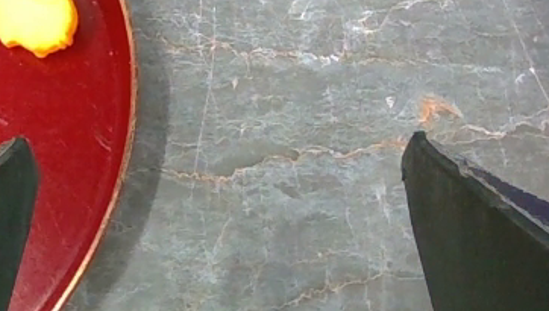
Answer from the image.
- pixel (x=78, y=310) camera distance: 26.9 centimeters
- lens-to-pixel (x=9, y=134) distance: 27.9 centimeters
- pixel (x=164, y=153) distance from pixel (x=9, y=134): 6.8 centimeters
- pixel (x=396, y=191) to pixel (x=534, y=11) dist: 12.0 centimeters
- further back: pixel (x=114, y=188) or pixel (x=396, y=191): pixel (x=396, y=191)
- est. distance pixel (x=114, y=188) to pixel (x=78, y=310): 5.4 centimeters
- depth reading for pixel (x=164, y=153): 28.9 centimeters
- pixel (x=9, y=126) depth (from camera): 28.0 centimeters
